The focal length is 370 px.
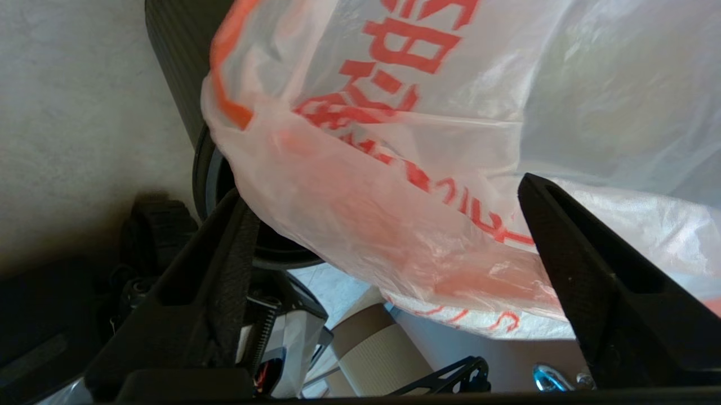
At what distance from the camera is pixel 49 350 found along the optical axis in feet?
1.060

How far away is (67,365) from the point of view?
316 mm

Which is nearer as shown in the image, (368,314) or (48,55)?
(48,55)

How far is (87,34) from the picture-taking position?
35.1cm

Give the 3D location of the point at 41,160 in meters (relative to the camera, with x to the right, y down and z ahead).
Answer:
(-0.352, -0.051, 0.403)

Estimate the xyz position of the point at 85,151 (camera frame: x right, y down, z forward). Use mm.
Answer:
(-320, -64, 423)

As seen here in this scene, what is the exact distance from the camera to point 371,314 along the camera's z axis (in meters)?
1.285

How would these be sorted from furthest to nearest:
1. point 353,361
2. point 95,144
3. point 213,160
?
point 353,361 > point 95,144 > point 213,160

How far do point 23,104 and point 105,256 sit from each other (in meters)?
0.246

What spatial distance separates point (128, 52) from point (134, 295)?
0.820 ft

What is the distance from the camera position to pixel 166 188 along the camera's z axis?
1.708ft

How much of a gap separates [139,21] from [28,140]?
6.88 inches

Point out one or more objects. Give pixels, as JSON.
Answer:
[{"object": "handle band", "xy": [221, 62]}]

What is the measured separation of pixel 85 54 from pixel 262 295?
303 mm

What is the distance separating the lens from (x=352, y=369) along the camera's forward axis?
1.224 m

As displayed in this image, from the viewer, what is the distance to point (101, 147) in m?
0.430

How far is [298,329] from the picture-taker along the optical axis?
468 mm

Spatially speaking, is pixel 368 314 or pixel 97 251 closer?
pixel 97 251
